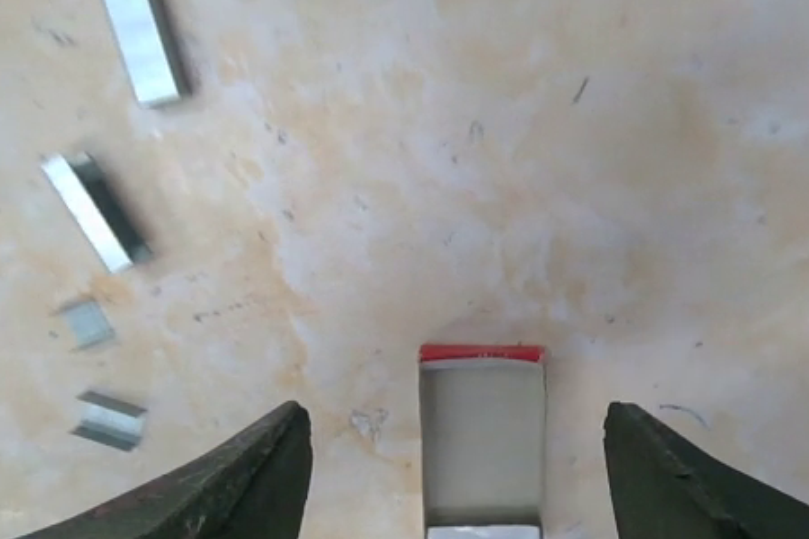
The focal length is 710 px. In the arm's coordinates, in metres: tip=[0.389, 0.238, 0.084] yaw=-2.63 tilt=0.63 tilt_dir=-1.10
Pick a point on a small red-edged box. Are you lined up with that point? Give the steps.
Small red-edged box: pixel (482, 392)
Where the gripper would land if lowered straight down: (458, 334)
Error right in the picture ≈ 0.008 m
Error up in the picture ≈ -0.019 m
Picture right, in the arm's axes = (cos(yaw), sin(yaw)) = (cos(-2.63), sin(-2.63)) = (-0.872, -0.490)
Picture up, in the arm's axes = (-sin(yaw), cos(yaw)) = (0.490, -0.872)
Move = error right · picture right + error up · picture up = 0.008 · (-0.872, -0.490) + (-0.019) · (0.490, -0.872) = (-0.016, 0.013) m
New position = tip + move = (0.389, 0.238) + (-0.016, 0.013) = (0.373, 0.251) m
Length of the move = √((-0.016)² + 0.013²) = 0.021 m
Lined up (within 0.02 m)? 0.021 ≥ 0.02, so no
